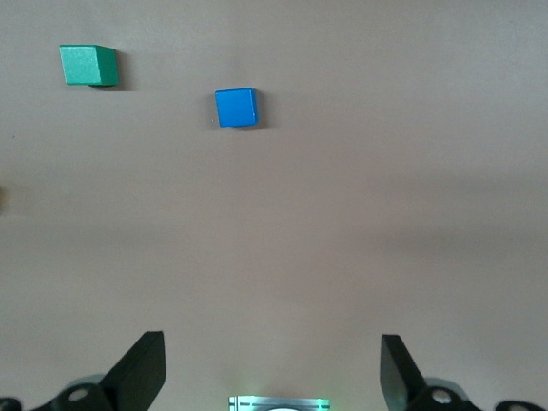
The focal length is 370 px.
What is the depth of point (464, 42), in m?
0.517
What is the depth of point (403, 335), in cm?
66.3
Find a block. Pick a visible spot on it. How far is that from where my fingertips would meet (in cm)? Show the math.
Where the fingertips would meet: at (276, 342), depth ≈ 16.4 cm
Block: at (88, 65), depth ≈ 48.0 cm
Ahead = object depth − fingertip depth = 48.0 − 16.4 = 31.6 cm
Right of the fingertips ≈ -27.0 cm
Down from the fingertips ≈ -24.9 cm
Distance = √(ahead² + right² + down²) = √(31.6² + (-27.0)² + (-24.9)²) = 48.5 cm
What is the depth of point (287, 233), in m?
0.605
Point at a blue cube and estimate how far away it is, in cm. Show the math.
Location: (236, 103)
Opposite edges: (235, 88), (239, 126)
Apparent size = √((239 − 235)² + (126 − 88)²) = 38 px
Actual size ≈ 5.0 cm
Distance = focal length × actual size ÷ apparent size = 370 × 5.0 ÷ 38 = 48.7 cm
